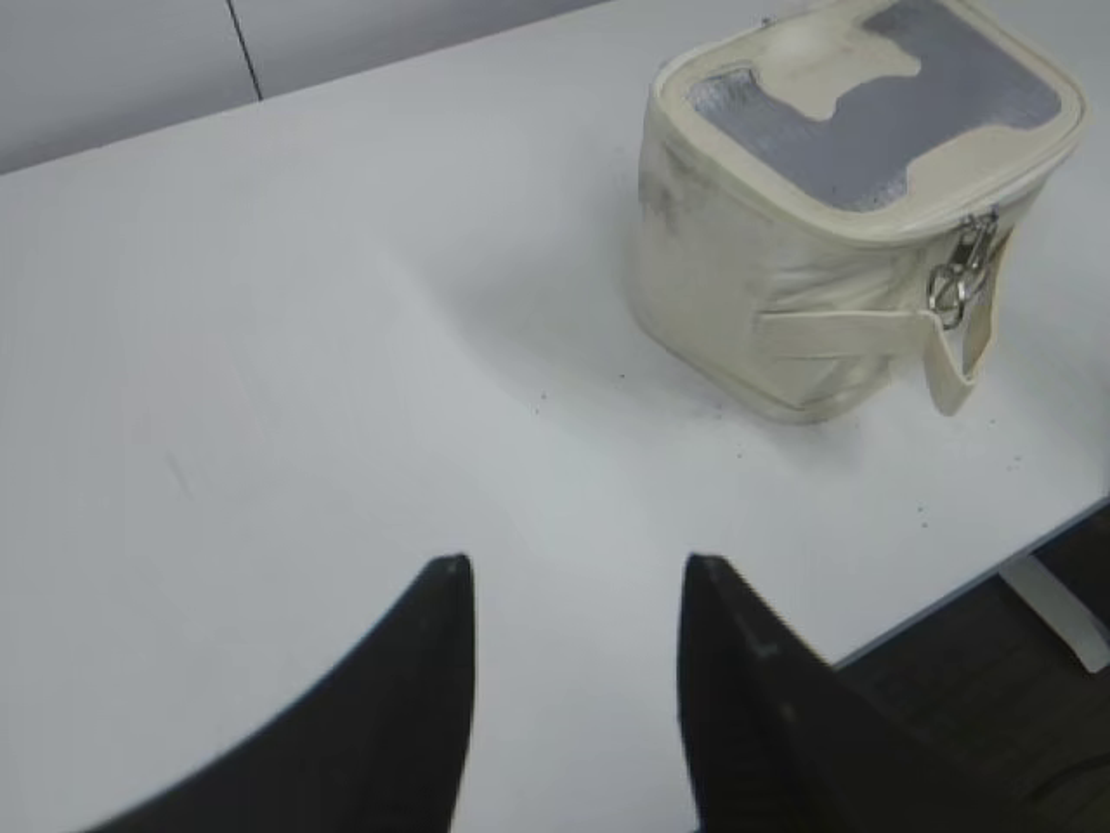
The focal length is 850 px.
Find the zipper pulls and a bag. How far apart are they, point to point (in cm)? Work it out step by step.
Zipper pulls: at (956, 278), depth ≈ 37.9 cm
Bag: at (748, 295), depth ≈ 39.2 cm
Offset across the image ≈ 8.8 cm
Depth offset = 39.2 - 37.9 = 1.3 cm
Distance = √(offset across the image² + depth offset²) = √(8.8² + 1.3²) = 8.9 cm
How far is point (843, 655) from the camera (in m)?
0.361
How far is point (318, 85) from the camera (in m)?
0.683
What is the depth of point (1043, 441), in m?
0.431
